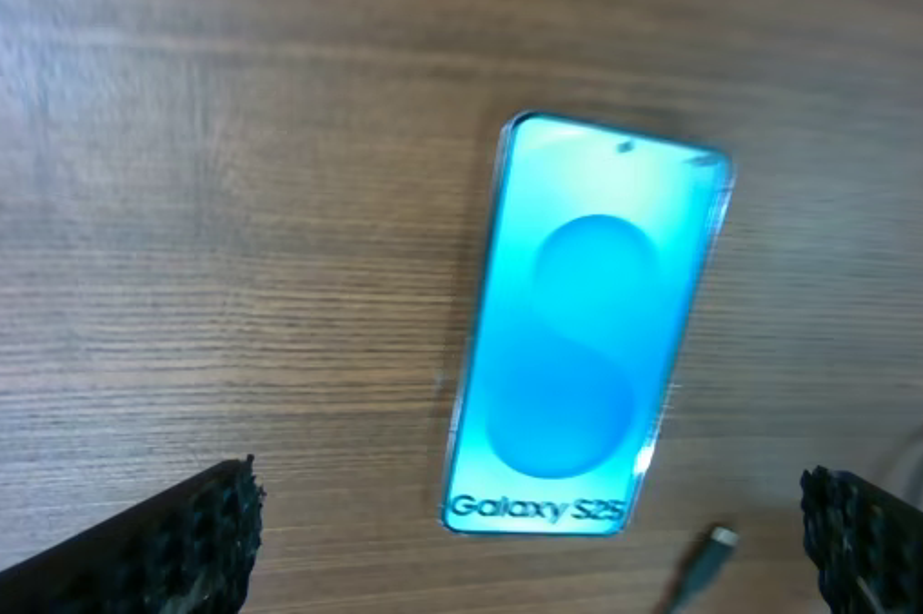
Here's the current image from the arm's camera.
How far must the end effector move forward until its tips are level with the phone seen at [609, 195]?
4.0 inches ahead.
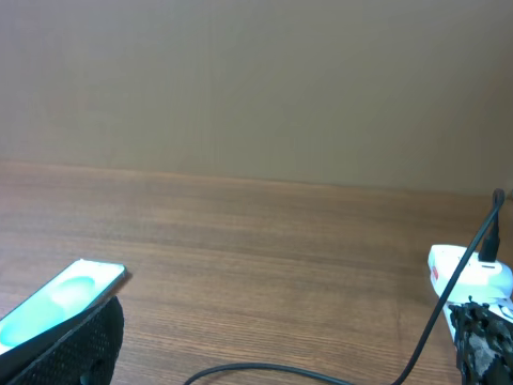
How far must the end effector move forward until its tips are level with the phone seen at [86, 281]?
8.8 inches ahead.
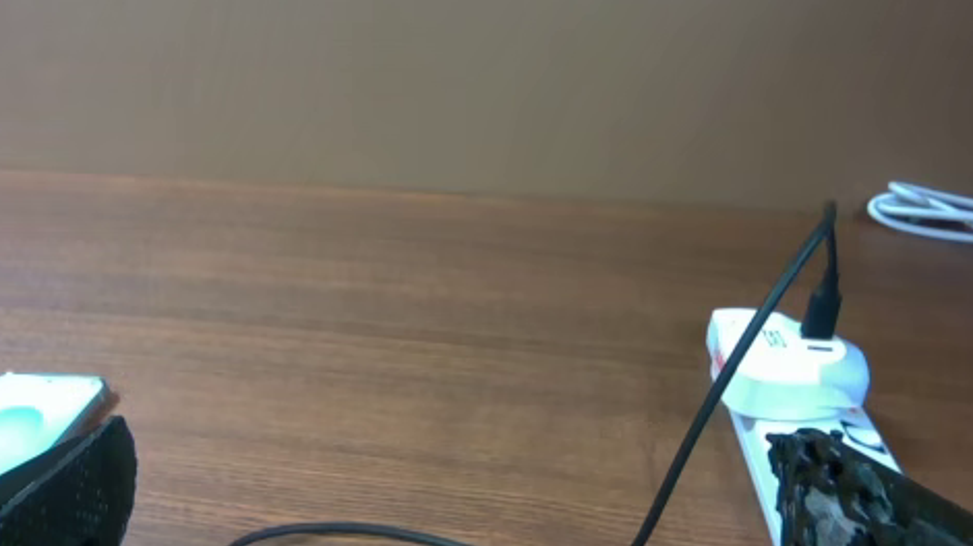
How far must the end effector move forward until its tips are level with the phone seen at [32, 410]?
8.1 inches ahead.
